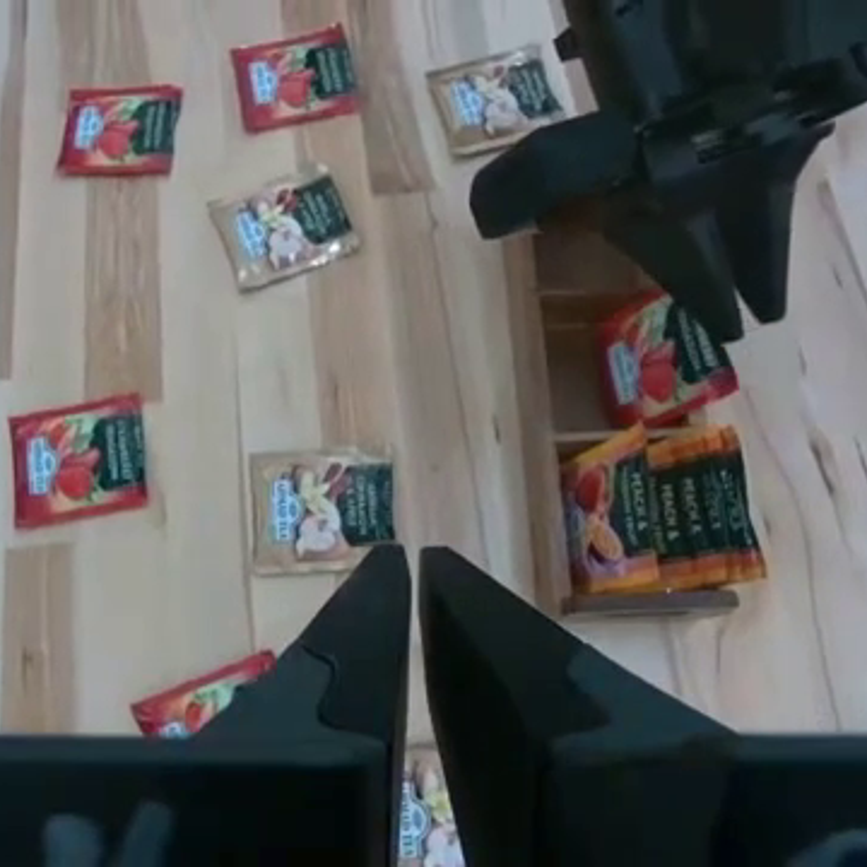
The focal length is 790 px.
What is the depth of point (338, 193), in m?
0.472
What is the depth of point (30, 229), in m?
0.486
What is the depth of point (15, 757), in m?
0.035
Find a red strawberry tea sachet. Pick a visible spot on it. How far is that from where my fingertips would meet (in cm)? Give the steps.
Where the fingertips would meet: pixel (414, 573), depth ~ 10.9 cm
Red strawberry tea sachet: pixel (295, 73), depth ~ 50.3 cm
Ahead = object depth - fingertip depth = 50.3 - 10.9 = 39.4 cm
Right of the fingertips ~ -3.9 cm
Down from the fingertips ~ -25.5 cm
Straight-line distance = sqrt(ahead**2 + right**2 + down**2) = sqrt(39.4**2 + (-3.9)**2 + (-25.5)**2) = 47.1 cm
